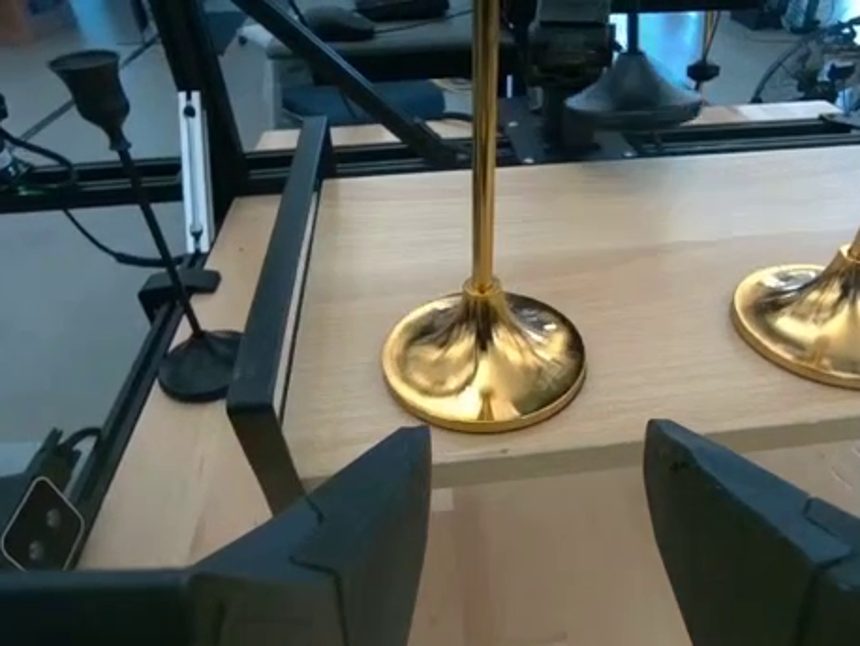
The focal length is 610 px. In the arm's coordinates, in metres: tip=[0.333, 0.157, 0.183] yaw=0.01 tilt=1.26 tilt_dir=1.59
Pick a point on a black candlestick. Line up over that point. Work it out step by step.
Black candlestick: pixel (198, 365)
Going straight down, the gripper lands at: (538, 605)
Error right in the image ≈ -0.219 m
Error up in the image ≈ 0.251 m
Image right, in the arm's axes = (cos(yaw), sin(yaw)) = (cos(0.01), sin(0.01)) = (1.000, 0.010)
Image up, in the arm's axes = (-sin(yaw), cos(yaw)) = (-0.010, 1.000)
Move = error right * image right + error up * image up = -0.219 * (1.000, 0.010) + 0.251 * (-0.010, 1.000) = (-0.222, 0.249) m
New position = tip + move = (0.333, 0.157) + (-0.222, 0.249) = (0.111, 0.406) m
Distance to move = sqrt((-0.222)^2 + 0.249^2) = 0.334 m
Lined up to begin with (within 0.02 m)? 0.334 >= 0.02, so no
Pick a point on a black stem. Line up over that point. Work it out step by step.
Black stem: pixel (122, 151)
Going straight down, the gripper lands at: (538, 605)
Error right in the image ≈ -0.202 m
Error up in the image ≈ 0.236 m
Image right, in the arm's axes = (cos(yaw), sin(yaw)) = (cos(0.01), sin(0.01)) = (1.000, 0.010)
Image up, in the arm's axes = (-sin(yaw), cos(yaw)) = (-0.010, 1.000)
Move = error right * image right + error up * image up = -0.202 * (1.000, 0.010) + 0.236 * (-0.010, 1.000) = (-0.204, 0.234) m
New position = tip + move = (0.333, 0.157) + (-0.204, 0.234) = (0.129, 0.391) m
Distance to move = sqrt((-0.204)^2 + 0.234^2) = 0.310 m
Lined up to begin with (within 0.02 m)? 0.310 >= 0.02, so no
